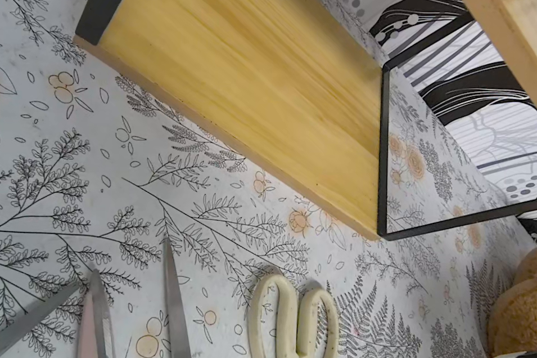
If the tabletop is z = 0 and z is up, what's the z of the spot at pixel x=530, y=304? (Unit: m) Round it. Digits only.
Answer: 0.06
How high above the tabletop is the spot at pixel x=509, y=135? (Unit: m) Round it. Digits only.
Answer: 0.05
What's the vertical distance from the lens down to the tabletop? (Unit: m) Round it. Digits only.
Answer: 0.20
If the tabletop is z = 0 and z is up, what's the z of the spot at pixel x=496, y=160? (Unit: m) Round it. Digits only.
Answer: 0.02
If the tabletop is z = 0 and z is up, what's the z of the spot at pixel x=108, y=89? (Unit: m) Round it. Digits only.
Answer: 0.00
